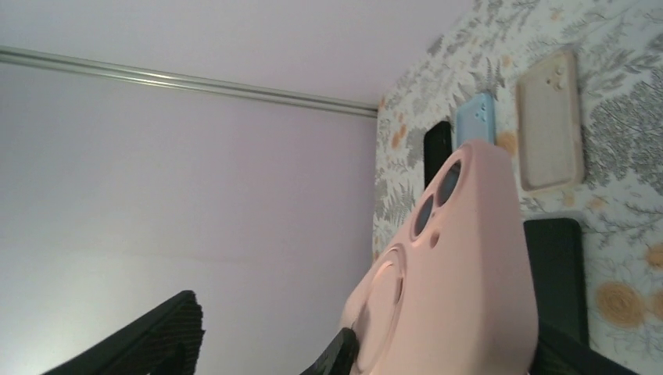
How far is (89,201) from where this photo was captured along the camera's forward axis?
0.783 meters

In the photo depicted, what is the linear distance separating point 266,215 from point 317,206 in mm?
140

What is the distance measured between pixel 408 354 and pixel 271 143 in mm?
858

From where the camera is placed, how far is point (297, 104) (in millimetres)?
932

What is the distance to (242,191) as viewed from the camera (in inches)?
34.44

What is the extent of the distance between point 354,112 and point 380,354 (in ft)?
2.984

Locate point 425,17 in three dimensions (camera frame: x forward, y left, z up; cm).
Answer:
(58.8, -16.4, 30.5)

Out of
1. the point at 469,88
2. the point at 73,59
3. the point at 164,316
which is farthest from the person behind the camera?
the point at 73,59

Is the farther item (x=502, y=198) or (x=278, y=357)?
(x=278, y=357)

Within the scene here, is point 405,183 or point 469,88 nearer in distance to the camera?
point 469,88

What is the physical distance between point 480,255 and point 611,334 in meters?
0.331

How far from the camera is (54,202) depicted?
765mm

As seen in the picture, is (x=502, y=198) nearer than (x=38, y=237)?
Yes

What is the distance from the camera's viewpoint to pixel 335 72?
31.58 inches

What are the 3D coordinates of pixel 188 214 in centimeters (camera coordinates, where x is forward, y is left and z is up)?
(83.5, 36.1, -6.0)

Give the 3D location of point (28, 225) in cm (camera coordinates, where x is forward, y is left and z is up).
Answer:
(74.5, 68.3, -7.8)

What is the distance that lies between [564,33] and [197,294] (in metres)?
0.854

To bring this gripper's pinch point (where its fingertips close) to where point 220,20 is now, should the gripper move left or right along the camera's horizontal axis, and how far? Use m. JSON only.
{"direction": "left", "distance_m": 0.215}

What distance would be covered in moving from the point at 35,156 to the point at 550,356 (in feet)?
3.342

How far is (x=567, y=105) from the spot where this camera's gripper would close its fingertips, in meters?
0.379

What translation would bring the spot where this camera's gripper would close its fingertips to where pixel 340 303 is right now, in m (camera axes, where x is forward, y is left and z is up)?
(0.804, -0.018, -0.269)

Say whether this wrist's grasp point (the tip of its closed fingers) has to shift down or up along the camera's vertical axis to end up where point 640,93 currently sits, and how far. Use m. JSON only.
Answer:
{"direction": "up", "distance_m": 0.119}

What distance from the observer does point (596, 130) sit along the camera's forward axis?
1.067 feet

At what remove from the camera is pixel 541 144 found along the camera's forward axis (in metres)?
0.383

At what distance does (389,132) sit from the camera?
2.738 ft

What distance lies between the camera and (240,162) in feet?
2.897

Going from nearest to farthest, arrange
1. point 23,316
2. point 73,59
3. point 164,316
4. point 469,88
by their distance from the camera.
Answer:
point 164,316 → point 469,88 → point 23,316 → point 73,59
